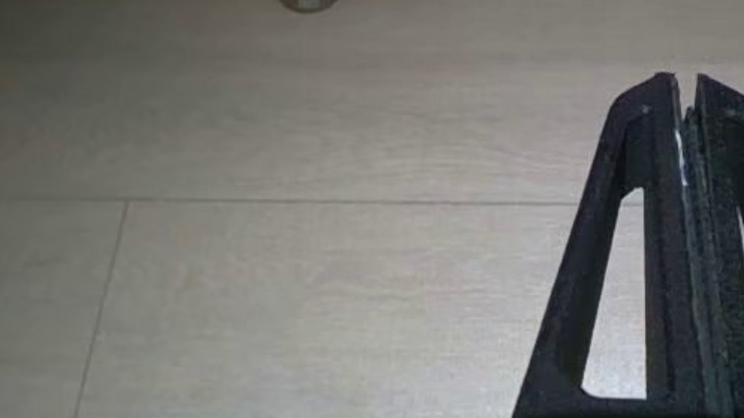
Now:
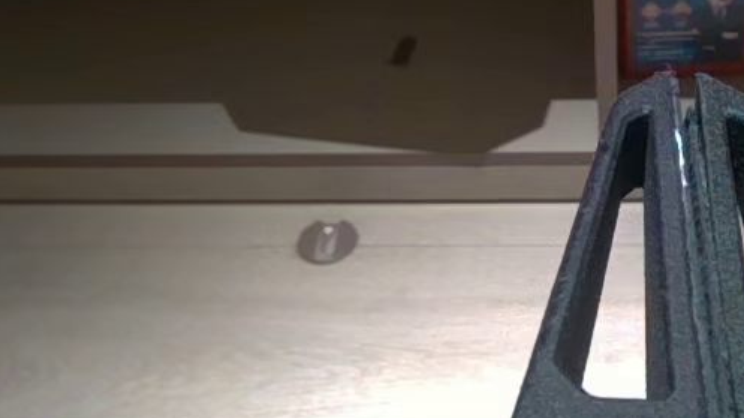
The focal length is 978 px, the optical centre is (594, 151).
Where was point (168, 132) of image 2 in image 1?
out of view
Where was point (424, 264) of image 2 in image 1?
[423, 14]
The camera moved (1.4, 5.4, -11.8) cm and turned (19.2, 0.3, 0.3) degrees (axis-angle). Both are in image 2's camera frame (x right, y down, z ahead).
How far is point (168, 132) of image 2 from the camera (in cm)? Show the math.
In image 1: out of view, so can't triangulate
Estimated depth ≈ 96.0 cm
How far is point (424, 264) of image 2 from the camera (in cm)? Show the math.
In image 1: (423, 14)
Lens distortion: small
Without the rotation = (423, 14) rotated by (-19.2, -0.3, -0.3) degrees = (416, 346)
Parallax in y = 346 - 264 = 82 px
Pixels from centre = 346 - 151 = 195 px
Depth = (focal length · move down - pixels from centre · move ahead) / parallax = (978 · 5.4 - 195 · (-11.8)) / 82 = (5281.2 - (-2301)) / 82 = 7582.2 / 82 = 92.5 cm
